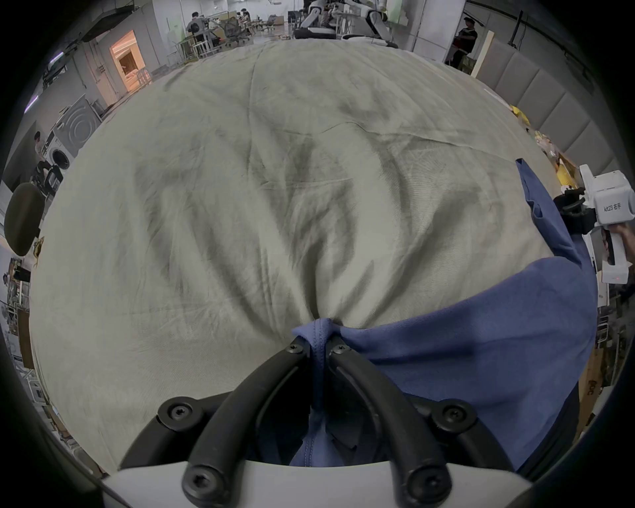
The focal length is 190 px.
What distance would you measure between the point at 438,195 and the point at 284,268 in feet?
0.392

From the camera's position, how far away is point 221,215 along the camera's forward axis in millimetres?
103

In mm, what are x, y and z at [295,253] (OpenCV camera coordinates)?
(-12, -1, 97)

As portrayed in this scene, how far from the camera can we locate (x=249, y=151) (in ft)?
0.399

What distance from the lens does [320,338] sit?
0.089 m

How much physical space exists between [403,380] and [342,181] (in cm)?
13.4

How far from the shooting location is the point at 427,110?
0.554 ft

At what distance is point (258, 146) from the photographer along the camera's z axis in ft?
0.407

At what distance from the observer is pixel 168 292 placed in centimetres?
8.7

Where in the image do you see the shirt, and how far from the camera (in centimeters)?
(464, 343), 9.5 centimeters

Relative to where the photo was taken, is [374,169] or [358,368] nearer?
[358,368]

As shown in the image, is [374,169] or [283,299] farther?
[374,169]

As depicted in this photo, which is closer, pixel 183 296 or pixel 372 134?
pixel 183 296

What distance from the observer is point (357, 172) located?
117 mm

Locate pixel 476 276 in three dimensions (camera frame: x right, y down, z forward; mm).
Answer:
(116, 16, 105)

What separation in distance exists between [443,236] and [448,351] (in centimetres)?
7.9

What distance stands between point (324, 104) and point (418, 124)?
103mm

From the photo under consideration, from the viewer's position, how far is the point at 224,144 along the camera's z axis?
4.96 inches
